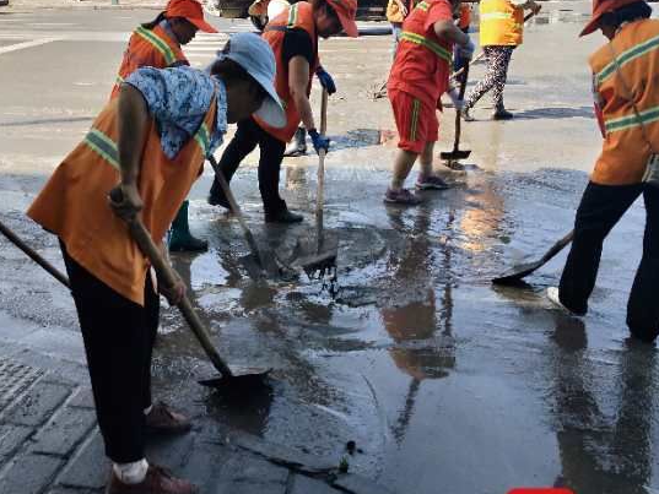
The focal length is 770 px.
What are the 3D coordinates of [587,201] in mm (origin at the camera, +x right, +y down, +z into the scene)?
(1262, -224, 3829)

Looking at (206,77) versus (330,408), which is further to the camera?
(330,408)

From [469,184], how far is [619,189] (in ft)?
9.44

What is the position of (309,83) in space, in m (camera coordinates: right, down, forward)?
(-0.14, -1.13, 5.25)

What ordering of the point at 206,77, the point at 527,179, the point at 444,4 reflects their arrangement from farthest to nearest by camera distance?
the point at 527,179 → the point at 444,4 → the point at 206,77

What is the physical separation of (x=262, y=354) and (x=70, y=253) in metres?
1.55

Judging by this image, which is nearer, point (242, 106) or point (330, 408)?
point (242, 106)

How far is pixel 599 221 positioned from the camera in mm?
3801

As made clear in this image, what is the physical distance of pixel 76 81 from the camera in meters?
10.9

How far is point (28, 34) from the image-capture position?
1737cm

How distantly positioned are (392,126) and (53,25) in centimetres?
1485

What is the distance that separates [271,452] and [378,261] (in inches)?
86.7

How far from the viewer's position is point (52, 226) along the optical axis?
224 centimetres

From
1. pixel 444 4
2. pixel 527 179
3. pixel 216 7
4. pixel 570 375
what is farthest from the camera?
pixel 216 7

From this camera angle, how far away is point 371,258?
4861mm

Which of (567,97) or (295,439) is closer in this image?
(295,439)

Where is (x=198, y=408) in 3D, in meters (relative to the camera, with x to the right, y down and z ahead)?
(-0.53, 0.65, 3.09)

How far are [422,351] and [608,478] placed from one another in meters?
1.10

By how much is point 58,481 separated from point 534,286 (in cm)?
292

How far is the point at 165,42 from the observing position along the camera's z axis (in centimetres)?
402

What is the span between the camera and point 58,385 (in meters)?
3.14

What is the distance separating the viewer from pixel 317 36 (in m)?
5.14

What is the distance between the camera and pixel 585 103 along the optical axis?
10.3 metres
